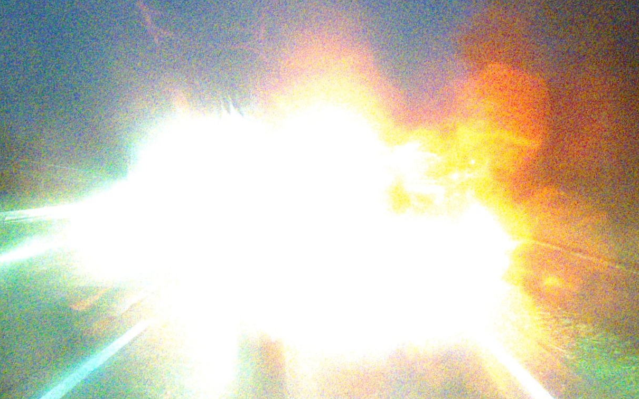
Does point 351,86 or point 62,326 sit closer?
point 351,86

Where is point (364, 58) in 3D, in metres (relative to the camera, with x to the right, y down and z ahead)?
(0.33, -1.01, 6.34)

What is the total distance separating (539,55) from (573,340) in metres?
34.2

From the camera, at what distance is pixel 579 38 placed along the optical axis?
83.8ft

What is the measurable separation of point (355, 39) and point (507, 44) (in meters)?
34.2

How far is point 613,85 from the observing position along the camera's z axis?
84.5 feet

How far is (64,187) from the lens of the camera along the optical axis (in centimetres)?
4987

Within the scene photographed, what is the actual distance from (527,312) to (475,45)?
100 feet

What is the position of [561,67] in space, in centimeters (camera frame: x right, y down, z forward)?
(934, -483, 3247)

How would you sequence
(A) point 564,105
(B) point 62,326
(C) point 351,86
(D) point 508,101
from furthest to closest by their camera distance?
1. (D) point 508,101
2. (A) point 564,105
3. (B) point 62,326
4. (C) point 351,86

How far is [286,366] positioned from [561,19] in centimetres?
2250

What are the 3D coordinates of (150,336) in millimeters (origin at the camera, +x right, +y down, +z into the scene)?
(-1632, 1265, 8323)

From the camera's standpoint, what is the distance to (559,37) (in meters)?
27.5

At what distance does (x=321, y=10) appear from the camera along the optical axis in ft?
20.2

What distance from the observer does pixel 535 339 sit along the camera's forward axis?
26.8 ft

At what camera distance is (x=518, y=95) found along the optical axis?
3813 centimetres

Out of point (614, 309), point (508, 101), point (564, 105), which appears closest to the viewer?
point (614, 309)

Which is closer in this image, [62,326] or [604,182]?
[62,326]

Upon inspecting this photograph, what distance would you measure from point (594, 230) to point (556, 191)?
27.9 feet

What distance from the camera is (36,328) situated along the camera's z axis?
8.84 m

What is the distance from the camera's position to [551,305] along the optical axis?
9703mm

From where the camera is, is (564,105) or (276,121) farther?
(564,105)

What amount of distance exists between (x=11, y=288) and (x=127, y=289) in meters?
1.50
